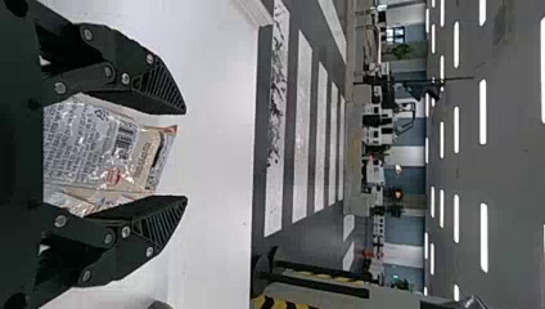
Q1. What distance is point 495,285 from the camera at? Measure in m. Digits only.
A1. 4.661

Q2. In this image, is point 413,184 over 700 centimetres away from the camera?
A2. Yep

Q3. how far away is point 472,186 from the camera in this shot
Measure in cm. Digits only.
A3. 610.5

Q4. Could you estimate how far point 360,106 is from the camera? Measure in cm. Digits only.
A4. 762.1

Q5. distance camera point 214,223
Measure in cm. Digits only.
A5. 48.7

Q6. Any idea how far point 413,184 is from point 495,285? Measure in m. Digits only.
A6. 9.381

